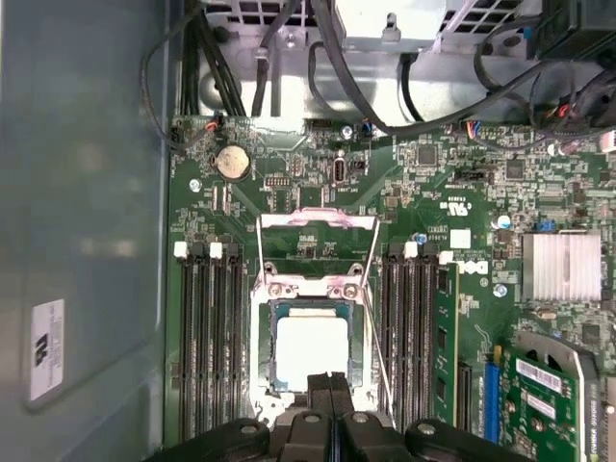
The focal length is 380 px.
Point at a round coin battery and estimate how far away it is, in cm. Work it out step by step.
Pixel: (232, 160)
Endpoints: (220, 149), (246, 175)
Size in pixels = √((246 − 220)² + (175 − 149)²) = 37 px
Physical size ≈ 2.3 cm
Depth = focal length × physical size / size in pixels = 380 × 2.3 / 37 = 23.6 cm
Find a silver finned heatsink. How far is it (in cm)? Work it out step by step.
Pixel: (560, 265)
Endpoints: (524, 267), (601, 267)
Size in pixels = 601 − 524 = 77 px
Physical size ≈ 4.7 cm
Depth = focal length × physical size / size in pixels = 380 × 4.7 / 77 = 23.2 cm
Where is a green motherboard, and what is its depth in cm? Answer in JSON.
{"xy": [290, 184], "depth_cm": 24.1}
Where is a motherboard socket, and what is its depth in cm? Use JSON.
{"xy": [262, 328], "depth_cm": 23.6}
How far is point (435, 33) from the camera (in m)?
0.163
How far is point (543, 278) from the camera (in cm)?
23.5
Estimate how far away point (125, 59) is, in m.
0.180
